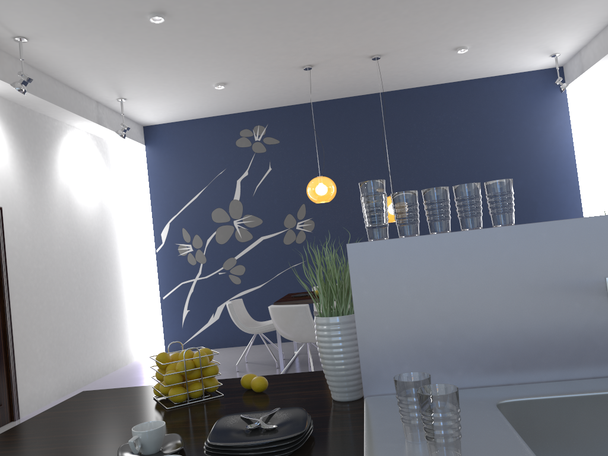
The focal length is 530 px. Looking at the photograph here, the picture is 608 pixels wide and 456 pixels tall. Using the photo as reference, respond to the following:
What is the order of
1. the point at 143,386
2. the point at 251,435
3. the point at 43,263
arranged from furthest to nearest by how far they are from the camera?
the point at 43,263
the point at 143,386
the point at 251,435

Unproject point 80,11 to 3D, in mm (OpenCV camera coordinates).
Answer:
(-1872, -1812, 4409)

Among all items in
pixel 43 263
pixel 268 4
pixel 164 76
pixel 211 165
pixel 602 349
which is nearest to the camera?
pixel 602 349

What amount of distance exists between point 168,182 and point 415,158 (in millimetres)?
3733

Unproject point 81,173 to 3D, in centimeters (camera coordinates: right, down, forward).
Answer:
(-285, -69, 673)

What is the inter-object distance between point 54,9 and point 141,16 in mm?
693

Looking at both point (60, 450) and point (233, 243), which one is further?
point (233, 243)

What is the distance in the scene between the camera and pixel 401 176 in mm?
7661

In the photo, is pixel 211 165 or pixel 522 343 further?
pixel 211 165

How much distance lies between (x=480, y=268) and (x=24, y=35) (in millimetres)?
4868

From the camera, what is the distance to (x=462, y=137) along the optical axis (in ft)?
24.9

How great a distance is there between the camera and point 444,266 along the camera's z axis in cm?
133

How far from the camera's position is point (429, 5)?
5021 millimetres

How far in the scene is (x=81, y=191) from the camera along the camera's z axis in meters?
6.70

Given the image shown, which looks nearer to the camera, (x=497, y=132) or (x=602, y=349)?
(x=602, y=349)

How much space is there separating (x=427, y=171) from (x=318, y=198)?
225 cm

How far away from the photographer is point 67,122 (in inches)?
255

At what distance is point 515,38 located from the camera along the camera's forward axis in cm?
617

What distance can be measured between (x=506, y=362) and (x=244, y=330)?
5019 mm

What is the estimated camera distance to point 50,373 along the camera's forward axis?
5.64 meters

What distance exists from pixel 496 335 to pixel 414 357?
0.21 metres

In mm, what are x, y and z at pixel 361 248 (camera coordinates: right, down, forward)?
(149, 53, 1356)

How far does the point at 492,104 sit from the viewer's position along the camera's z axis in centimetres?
755
